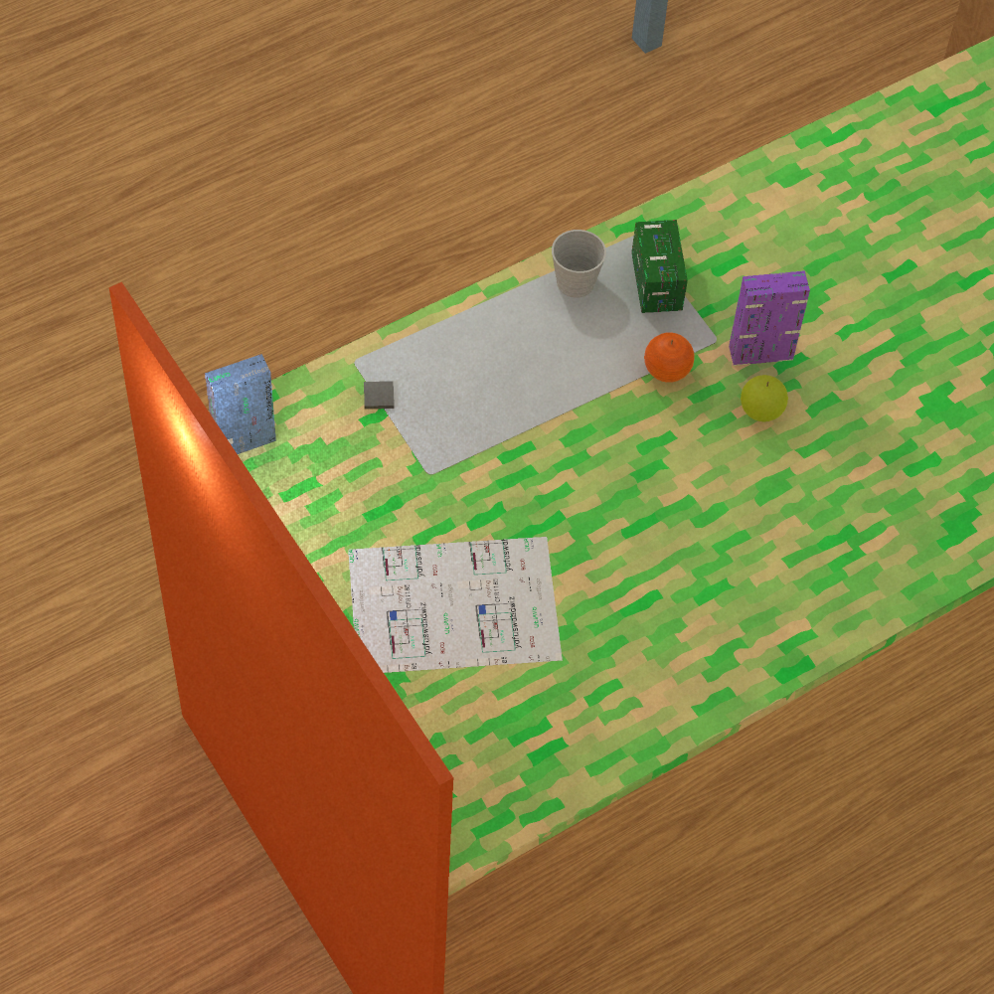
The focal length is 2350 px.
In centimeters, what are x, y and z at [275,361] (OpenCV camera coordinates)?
(-45.2, -27.7, 480.9)

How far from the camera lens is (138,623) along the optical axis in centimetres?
447.4

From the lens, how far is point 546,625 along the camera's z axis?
3.44 m

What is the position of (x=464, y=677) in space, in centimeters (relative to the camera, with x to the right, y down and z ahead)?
(-4.7, 26.0, 338.7)

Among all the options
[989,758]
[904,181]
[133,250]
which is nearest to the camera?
[904,181]

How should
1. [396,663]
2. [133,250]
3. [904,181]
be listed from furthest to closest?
[133,250] → [904,181] → [396,663]

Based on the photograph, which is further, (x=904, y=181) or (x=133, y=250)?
(x=133, y=250)

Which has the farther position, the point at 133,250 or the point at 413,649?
the point at 133,250

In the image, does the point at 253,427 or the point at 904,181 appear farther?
the point at 904,181

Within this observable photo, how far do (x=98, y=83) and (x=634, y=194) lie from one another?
1209 millimetres

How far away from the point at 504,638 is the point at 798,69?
2.30m

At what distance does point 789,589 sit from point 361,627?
636 mm

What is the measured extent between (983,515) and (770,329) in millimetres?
430

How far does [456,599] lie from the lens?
11.332 feet

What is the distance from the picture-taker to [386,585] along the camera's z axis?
136.31 inches

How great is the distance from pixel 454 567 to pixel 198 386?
1434 mm

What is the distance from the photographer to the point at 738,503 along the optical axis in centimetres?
356.1

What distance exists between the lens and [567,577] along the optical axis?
3482 mm

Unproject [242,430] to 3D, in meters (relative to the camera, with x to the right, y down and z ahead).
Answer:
(-0.382, -0.099, 3.528)

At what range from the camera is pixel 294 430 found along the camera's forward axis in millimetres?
3602

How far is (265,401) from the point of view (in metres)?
3.49

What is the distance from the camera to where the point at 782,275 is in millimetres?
3566

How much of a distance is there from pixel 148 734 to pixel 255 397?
109.6 centimetres
